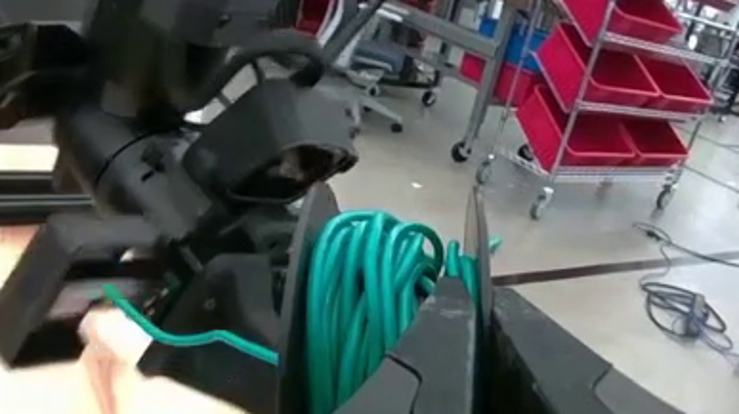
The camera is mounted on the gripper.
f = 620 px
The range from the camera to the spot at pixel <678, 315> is 94 in.
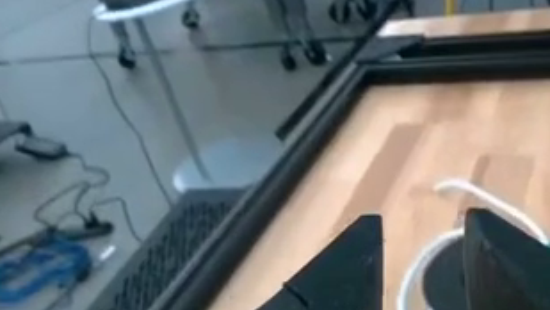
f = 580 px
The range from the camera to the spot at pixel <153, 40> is 145 in.
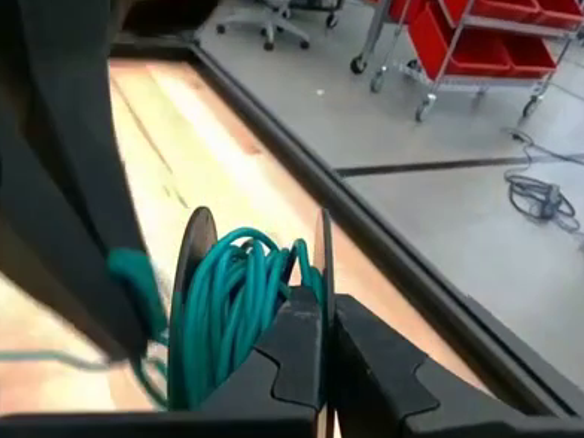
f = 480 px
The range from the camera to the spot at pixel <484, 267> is 71 in.
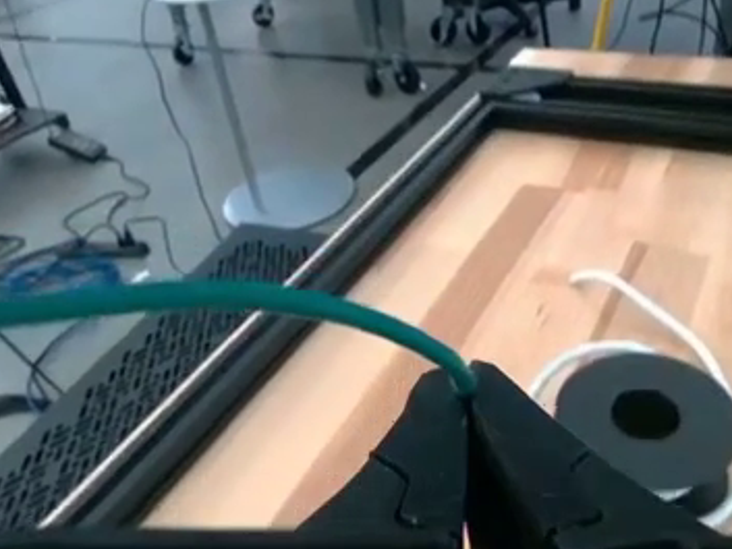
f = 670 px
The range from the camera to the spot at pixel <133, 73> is 126 in.
